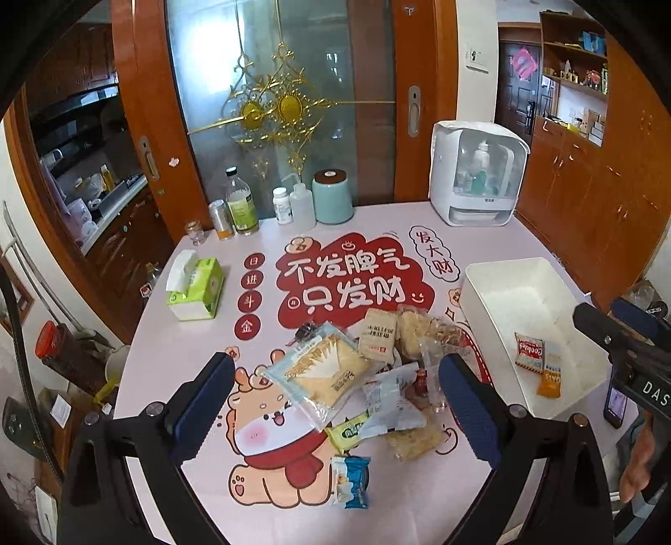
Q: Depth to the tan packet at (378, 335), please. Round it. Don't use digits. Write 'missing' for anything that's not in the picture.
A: Forty-three centimetres
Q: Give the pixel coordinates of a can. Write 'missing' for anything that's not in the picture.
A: (220, 219)
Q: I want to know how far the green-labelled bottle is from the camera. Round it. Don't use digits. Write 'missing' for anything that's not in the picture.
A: Sixty-five centimetres
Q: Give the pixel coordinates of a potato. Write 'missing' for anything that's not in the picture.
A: missing
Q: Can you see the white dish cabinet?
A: Yes
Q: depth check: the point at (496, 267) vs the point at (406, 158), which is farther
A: The point at (406, 158)
